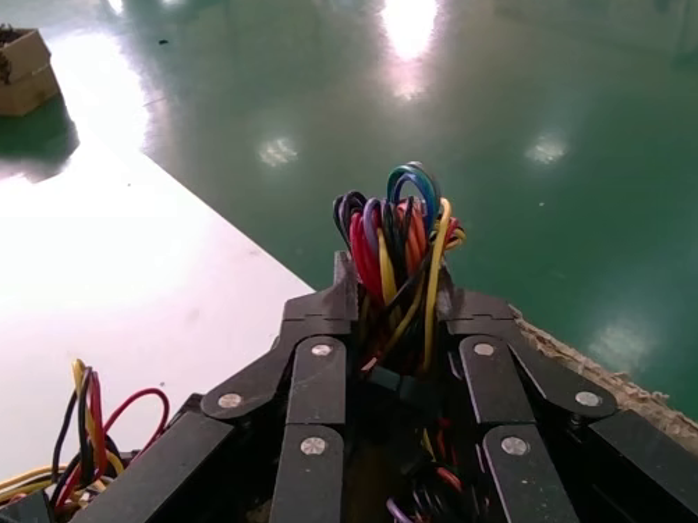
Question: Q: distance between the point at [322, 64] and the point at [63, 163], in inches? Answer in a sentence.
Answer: The segment joining the point at [322, 64] and the point at [63, 163] has a length of 46.0 in.

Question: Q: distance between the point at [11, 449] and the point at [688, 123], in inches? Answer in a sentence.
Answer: The segment joining the point at [11, 449] and the point at [688, 123] has a length of 91.6 in.

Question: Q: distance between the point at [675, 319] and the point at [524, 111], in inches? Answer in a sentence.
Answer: The segment joining the point at [675, 319] and the point at [524, 111] has a length of 42.6 in.

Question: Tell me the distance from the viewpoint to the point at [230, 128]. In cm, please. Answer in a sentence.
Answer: Seen from the camera, the point at [230, 128] lies at a depth of 227.5 cm.

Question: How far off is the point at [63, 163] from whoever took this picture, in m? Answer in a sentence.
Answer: Looking through the camera, the point at [63, 163] is about 2.128 m away.

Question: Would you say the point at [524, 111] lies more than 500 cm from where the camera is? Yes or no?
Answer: no

